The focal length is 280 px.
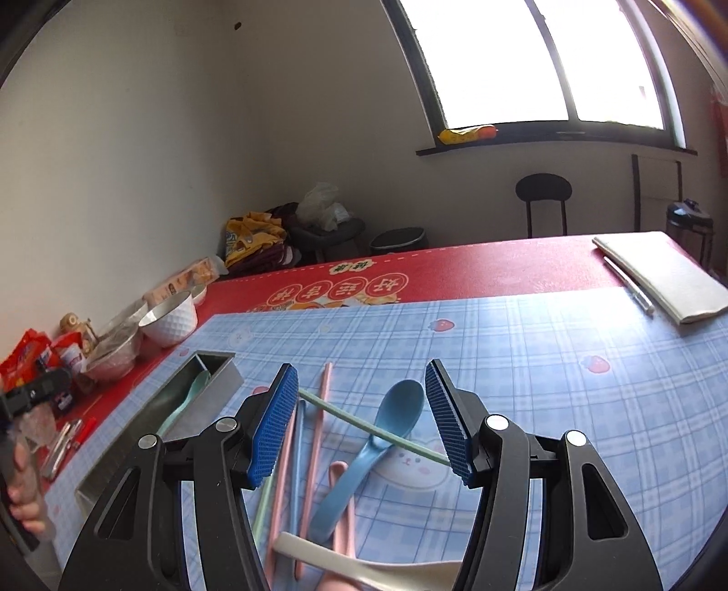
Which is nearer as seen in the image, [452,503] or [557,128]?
[452,503]

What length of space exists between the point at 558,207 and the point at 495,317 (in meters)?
0.986

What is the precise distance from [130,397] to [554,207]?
1.450 metres

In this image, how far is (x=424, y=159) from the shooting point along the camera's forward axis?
1.063 m

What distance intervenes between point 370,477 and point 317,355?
0.595 ft

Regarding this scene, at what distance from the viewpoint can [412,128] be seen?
101.3 cm

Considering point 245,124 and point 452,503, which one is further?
point 245,124

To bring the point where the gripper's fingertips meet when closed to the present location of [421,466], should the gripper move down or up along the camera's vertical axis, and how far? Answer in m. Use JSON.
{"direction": "down", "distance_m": 0.081}

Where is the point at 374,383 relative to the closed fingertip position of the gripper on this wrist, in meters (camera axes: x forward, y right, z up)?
(0.138, 0.014, -0.043)

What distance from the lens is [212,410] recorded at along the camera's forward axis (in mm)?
271

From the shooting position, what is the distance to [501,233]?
42.89 inches

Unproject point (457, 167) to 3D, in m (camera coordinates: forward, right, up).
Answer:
(1.027, 0.412, 0.561)

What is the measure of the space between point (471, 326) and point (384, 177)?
1044 millimetres

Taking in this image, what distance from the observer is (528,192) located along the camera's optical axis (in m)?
0.906

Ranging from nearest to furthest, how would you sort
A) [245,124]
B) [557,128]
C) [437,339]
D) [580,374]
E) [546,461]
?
1. [546,461]
2. [580,374]
3. [437,339]
4. [557,128]
5. [245,124]

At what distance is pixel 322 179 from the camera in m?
1.263

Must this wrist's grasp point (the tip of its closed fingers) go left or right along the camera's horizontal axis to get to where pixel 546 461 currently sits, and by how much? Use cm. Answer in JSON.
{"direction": "right", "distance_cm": 5.2}

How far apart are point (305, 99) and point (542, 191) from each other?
3.707 feet

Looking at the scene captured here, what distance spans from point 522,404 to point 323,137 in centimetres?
132.4

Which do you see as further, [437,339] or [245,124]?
[245,124]

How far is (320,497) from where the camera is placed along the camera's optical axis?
0.556 feet

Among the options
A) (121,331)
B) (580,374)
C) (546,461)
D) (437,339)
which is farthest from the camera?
(121,331)

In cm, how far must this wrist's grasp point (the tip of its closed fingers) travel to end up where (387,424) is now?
9.8

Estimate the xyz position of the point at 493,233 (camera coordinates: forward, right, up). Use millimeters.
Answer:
(1103, 585, 301)

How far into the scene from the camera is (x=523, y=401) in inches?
7.45

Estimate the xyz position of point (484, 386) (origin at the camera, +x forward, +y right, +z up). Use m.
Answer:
(0.219, 0.109, -0.073)

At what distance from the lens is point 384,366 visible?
0.936 ft
